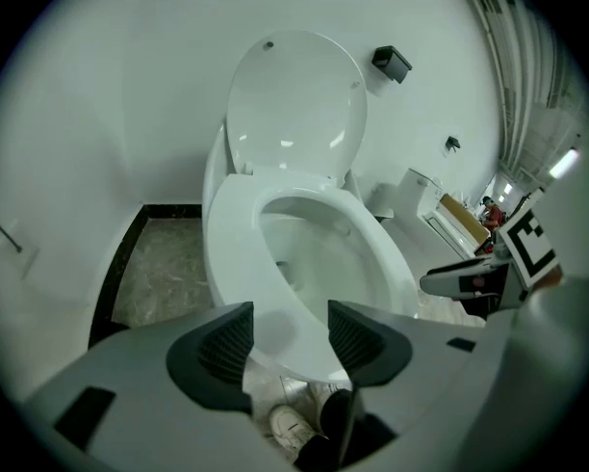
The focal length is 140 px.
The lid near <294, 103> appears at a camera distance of 268 mm.
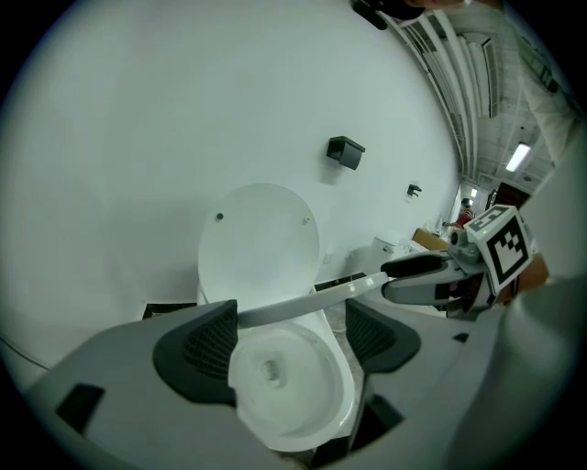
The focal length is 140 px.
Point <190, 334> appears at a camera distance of 38 mm.
